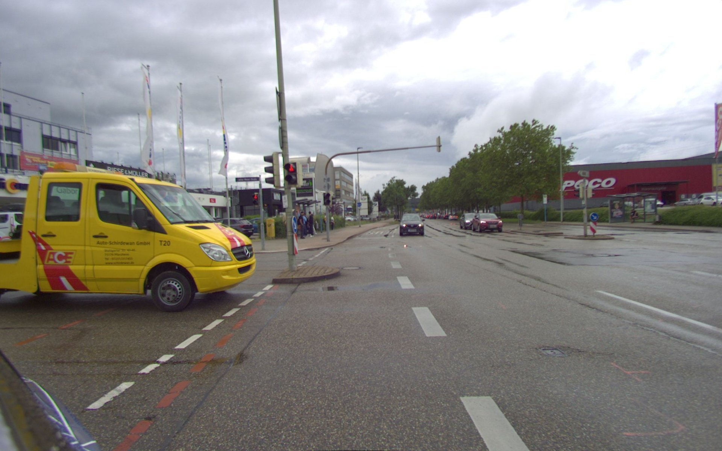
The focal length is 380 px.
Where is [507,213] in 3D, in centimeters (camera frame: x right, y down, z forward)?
(2943, -196, 7249)

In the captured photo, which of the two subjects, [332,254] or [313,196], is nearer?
[332,254]

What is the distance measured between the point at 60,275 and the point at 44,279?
0.25 meters

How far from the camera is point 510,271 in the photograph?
29.1 feet

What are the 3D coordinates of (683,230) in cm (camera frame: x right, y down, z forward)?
(2610, 51, 2983)

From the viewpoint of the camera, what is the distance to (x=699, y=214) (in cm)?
2853

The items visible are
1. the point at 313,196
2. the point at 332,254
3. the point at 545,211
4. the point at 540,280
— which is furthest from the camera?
the point at 545,211

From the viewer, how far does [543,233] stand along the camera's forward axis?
82.8 ft

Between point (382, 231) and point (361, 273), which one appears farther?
point (382, 231)

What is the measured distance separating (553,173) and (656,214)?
20.6 meters

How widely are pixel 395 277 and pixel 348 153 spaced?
50.1 ft

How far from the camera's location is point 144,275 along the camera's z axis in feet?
20.0

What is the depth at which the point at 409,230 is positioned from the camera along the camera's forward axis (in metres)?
28.1

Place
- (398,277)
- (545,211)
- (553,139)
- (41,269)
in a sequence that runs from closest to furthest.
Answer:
(41,269), (398,277), (553,139), (545,211)

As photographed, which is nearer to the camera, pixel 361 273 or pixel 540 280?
pixel 540 280

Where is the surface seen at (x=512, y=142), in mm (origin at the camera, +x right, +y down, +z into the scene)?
(22102, -11218, 52676)

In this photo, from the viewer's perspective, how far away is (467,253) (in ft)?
43.4

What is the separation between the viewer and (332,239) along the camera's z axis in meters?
24.7

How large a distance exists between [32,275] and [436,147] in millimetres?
20186

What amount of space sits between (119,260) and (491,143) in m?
56.1

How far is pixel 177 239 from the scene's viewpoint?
6059mm

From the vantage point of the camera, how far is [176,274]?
599cm

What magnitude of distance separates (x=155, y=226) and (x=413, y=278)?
513 centimetres
